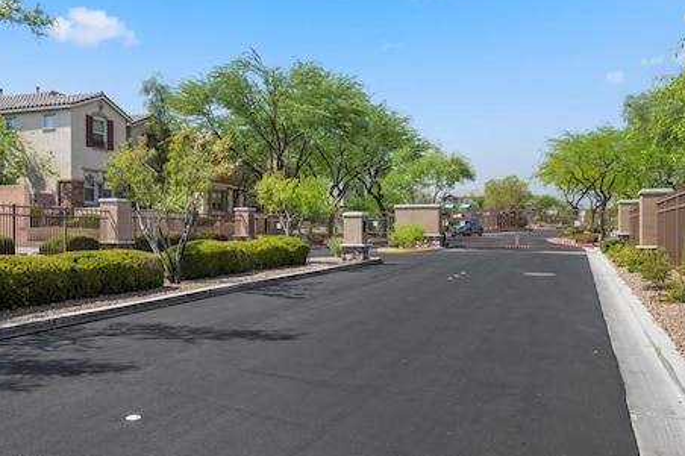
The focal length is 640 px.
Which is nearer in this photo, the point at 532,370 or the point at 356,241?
the point at 532,370

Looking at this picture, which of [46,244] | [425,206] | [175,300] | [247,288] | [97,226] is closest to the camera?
[175,300]

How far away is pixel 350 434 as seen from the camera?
509 cm

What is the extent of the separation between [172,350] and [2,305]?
172 inches

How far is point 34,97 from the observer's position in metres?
39.1

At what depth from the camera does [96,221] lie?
23532 millimetres

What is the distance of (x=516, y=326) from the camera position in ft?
32.9

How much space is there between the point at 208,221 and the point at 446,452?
25.5 metres

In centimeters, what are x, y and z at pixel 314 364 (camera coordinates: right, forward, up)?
(-32, 751, -159)

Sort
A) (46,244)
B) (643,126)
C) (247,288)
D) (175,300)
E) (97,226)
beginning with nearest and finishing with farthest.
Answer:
(643,126) < (175,300) < (247,288) < (46,244) < (97,226)

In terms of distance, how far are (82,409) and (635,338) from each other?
291 inches

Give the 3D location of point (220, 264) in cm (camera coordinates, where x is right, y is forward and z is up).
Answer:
(-333, 1784, -100)

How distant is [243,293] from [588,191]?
1735 inches

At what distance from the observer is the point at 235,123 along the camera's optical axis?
3998cm

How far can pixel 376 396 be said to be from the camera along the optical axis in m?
6.18

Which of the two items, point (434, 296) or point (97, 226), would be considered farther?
point (97, 226)

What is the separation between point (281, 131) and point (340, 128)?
12.1 ft

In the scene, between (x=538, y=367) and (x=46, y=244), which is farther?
(x=46, y=244)

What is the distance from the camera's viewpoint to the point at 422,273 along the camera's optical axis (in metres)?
19.6

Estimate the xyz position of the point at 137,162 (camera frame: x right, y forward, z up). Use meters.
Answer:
(-5.00, 15.99, 1.59)

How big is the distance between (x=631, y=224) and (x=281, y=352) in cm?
2191

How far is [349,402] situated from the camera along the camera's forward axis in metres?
5.97

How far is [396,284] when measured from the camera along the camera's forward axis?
16551 mm
